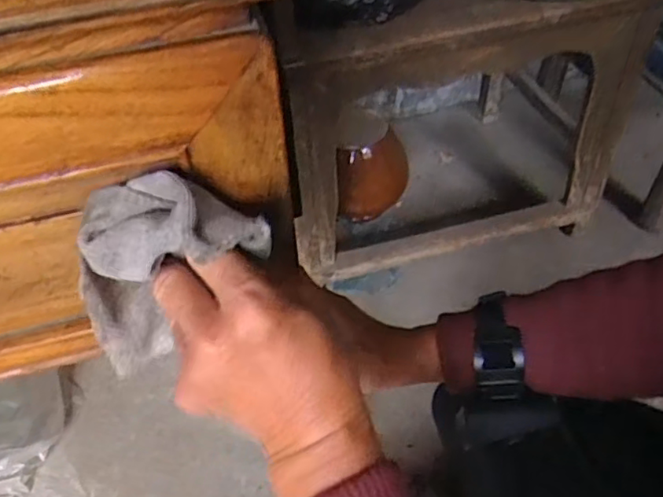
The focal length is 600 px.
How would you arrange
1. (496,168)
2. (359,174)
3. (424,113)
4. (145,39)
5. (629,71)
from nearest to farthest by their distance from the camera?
(145,39) < (629,71) < (359,174) < (496,168) < (424,113)

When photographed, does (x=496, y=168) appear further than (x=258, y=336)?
Yes

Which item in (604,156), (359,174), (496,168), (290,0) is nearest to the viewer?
(290,0)

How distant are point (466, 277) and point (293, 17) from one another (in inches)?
23.10

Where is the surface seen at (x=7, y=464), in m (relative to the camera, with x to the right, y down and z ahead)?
(-0.487, 0.325, 0.883)

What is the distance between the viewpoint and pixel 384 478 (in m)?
0.282

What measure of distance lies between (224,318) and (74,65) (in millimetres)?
133

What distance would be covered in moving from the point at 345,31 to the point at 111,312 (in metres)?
0.589

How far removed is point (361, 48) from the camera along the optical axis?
0.794 m

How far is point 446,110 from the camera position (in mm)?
1533

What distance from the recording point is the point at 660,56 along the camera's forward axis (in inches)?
47.28

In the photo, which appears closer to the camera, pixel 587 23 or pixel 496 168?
pixel 587 23

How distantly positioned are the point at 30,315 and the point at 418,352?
273mm

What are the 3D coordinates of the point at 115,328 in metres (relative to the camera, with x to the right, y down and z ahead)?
(-0.130, 0.048, 0.357)

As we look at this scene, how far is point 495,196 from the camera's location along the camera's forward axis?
4.351 feet

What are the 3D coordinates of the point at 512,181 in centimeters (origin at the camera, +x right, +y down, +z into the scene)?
(39.7, -14.8, 134.8)

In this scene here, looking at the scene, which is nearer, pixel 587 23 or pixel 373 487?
pixel 373 487

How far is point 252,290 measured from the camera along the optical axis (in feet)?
0.910

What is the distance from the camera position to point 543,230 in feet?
3.811

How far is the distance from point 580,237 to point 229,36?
3.554ft

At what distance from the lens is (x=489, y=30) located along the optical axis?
0.826m

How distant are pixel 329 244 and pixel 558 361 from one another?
2.125 feet
